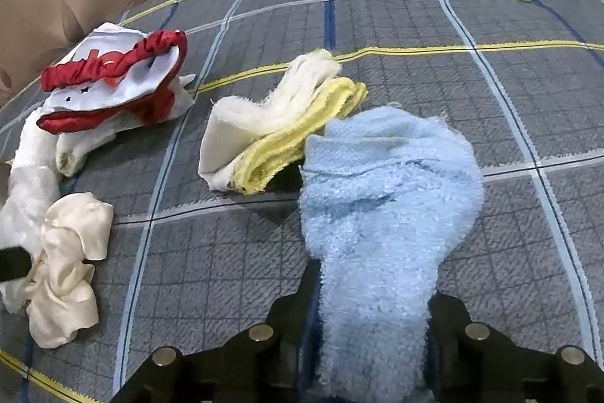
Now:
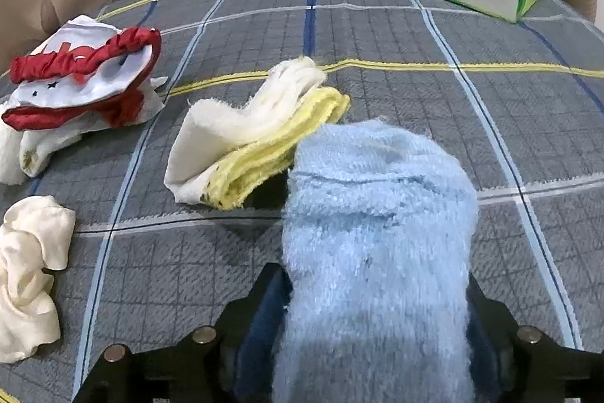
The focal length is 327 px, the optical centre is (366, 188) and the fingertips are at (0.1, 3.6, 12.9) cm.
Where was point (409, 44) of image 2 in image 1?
[426, 28]
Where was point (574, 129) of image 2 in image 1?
[590, 105]
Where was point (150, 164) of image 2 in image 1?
[183, 157]
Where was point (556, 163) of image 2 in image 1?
[572, 138]
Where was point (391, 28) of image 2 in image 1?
[408, 14]
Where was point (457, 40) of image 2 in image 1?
[473, 21]
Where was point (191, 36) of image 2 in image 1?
[215, 34]
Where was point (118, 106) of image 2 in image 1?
[150, 105]
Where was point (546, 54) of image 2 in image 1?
[562, 31]
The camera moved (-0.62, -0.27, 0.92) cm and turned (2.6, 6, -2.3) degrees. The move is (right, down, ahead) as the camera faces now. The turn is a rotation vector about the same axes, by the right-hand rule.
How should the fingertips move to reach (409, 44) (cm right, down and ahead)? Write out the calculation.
In image 1: (426, 28)
Lens distortion: too large to triangulate
Depth ≈ 23.2 cm
Right of the camera ≈ 3.3 cm
Down from the camera ≈ -11.0 cm
Offset = (right, down, depth) - fingertips = (3.3, -11.0, 23.2) - (0.1, 3.6, 12.9) = (3.2, -14.6, 10.3) cm
Between the fingers? no
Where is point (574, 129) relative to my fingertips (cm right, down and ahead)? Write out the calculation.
In image 1: (590, 105)
Lens distortion: too large to triangulate
Depth ≈ 17.6 cm
Right of the camera ≈ 13.3 cm
Down from the camera ≈ -3.7 cm
Offset = (right, down, depth) - fingertips = (13.3, -3.7, 17.6) - (0.1, 3.6, 12.9) = (13.2, -7.3, 4.7) cm
Between the fingers? no
